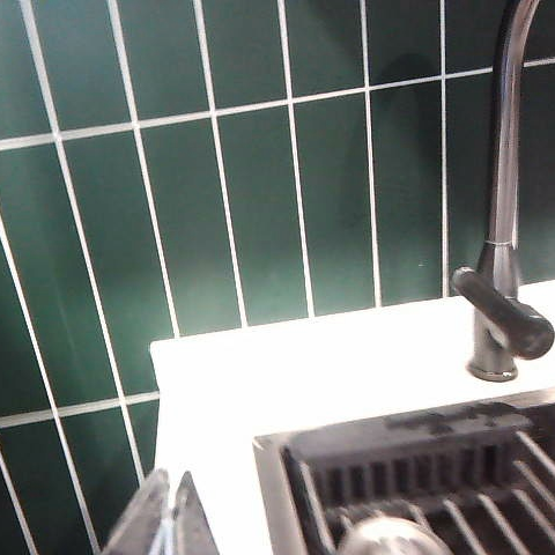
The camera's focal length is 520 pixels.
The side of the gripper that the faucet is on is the right.
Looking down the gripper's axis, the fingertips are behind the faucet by 0.316 metres.
